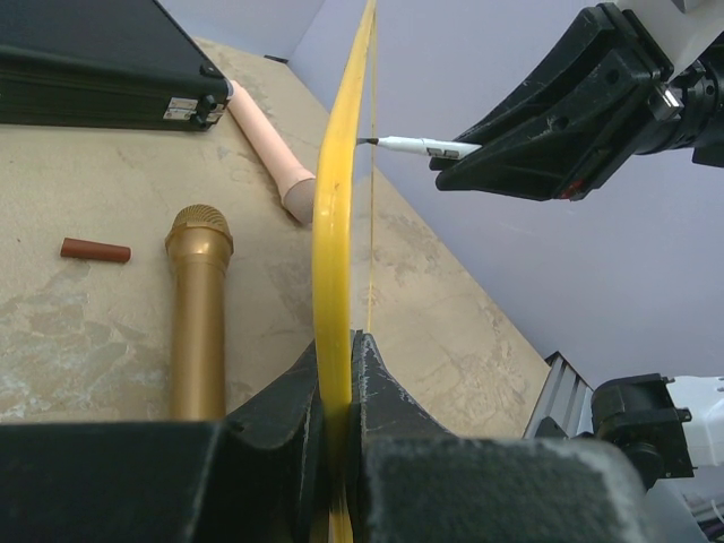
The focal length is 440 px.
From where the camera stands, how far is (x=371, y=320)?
1.503 ft

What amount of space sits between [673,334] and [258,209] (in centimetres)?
59.3

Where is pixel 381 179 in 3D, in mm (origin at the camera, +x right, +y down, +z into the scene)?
(21, -161, 742)

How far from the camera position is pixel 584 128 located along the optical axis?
0.25m

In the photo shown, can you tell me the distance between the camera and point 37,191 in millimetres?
307

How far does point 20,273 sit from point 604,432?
0.46 metres

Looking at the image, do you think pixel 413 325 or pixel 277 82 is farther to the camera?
pixel 277 82

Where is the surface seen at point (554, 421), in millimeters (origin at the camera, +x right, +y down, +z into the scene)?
(239, 188, 564)

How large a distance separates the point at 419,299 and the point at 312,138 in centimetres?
30.2

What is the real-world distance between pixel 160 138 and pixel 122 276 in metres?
0.19

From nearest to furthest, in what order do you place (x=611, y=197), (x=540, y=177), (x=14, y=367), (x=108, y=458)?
(x=108, y=458) → (x=14, y=367) → (x=540, y=177) → (x=611, y=197)

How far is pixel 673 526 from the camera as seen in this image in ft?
1.91

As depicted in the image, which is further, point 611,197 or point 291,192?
point 611,197

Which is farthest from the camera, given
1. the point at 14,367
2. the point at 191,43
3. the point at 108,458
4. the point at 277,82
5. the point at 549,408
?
the point at 277,82

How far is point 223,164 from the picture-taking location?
473mm

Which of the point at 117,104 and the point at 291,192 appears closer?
the point at 117,104

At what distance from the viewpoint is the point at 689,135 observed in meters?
0.27

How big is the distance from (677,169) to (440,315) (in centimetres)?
37.7

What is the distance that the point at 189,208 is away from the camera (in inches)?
13.12

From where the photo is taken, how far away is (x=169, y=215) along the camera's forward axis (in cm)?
37.3

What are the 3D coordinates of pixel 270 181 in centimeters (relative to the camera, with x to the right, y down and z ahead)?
(-11.4, -10.9, 51.2)

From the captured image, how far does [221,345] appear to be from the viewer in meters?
0.28

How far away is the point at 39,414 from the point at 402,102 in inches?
27.13
